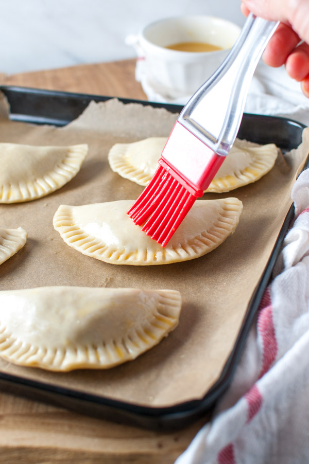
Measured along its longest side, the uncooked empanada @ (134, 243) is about 11.3 centimeters.
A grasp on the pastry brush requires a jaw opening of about 3.5 centimeters.
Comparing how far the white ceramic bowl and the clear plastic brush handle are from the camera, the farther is the white ceramic bowl.
